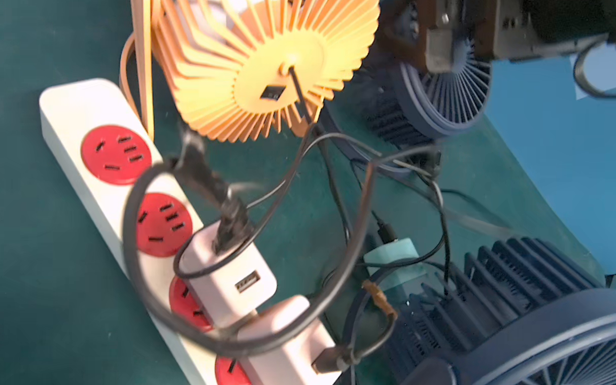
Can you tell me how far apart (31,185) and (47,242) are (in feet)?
0.102

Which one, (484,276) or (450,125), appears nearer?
(484,276)

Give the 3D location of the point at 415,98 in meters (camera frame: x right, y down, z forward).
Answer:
(0.076, -0.062, 0.259)

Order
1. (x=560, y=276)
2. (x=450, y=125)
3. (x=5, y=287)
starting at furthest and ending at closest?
(x=450, y=125) → (x=560, y=276) → (x=5, y=287)

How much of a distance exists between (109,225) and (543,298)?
0.221 metres

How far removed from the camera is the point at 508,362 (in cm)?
16.3

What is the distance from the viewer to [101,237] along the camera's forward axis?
0.592 ft

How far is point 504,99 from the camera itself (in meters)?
0.503

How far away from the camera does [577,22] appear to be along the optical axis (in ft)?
0.624

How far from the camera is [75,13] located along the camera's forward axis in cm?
22.3

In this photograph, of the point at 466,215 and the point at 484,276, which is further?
the point at 466,215

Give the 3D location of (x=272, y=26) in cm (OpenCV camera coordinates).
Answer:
(-1.8, -7.3, 16.5)

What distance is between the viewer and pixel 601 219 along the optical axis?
1.641 feet

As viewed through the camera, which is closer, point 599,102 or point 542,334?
point 542,334

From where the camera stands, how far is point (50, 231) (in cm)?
16.8

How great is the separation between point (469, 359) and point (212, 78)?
186 mm

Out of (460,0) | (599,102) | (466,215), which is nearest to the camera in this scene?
(460,0)

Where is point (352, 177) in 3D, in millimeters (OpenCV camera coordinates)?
(38, -11, 311)

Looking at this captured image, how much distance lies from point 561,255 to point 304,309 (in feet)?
0.505

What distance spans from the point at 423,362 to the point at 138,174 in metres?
0.179

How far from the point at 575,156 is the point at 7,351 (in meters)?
0.607

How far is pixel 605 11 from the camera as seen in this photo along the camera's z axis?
17.9 centimetres

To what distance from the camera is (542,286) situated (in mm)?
187
